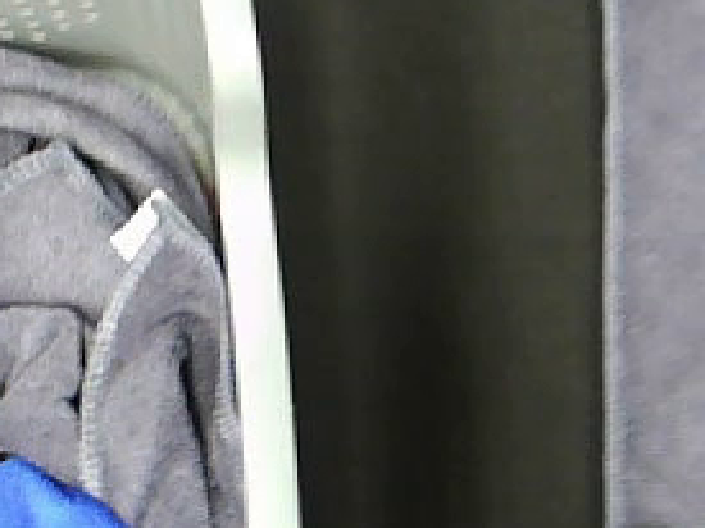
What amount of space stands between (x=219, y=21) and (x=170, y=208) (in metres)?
0.127

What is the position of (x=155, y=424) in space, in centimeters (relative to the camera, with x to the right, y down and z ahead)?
(-5.8, 4.7, 36.7)

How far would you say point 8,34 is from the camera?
0.398 metres

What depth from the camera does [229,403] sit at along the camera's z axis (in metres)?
0.353

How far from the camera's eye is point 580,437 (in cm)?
43.0

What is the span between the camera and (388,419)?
16.79 inches

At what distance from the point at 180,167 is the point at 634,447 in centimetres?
17.6

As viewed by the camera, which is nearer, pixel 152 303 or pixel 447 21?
pixel 152 303

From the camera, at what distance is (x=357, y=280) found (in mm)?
433

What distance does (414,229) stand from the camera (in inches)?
17.22

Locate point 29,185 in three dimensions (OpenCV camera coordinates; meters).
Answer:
(-0.095, -0.023, 0.366)

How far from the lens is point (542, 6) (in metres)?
0.453

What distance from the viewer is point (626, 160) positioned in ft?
1.461

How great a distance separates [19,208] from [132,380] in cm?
6.1

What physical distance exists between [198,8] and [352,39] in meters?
0.166

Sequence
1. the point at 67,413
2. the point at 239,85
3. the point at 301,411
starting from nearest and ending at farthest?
the point at 239,85 → the point at 67,413 → the point at 301,411

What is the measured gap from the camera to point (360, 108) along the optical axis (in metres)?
0.443

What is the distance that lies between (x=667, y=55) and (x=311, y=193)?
0.130 metres

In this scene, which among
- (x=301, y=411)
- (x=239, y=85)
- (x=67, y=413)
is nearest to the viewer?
(x=239, y=85)

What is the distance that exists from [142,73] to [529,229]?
0.141 m

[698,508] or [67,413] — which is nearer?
[67,413]

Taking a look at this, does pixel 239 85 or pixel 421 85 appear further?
pixel 421 85

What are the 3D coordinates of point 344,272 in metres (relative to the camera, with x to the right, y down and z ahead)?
(-0.003, 0.003, 0.434)
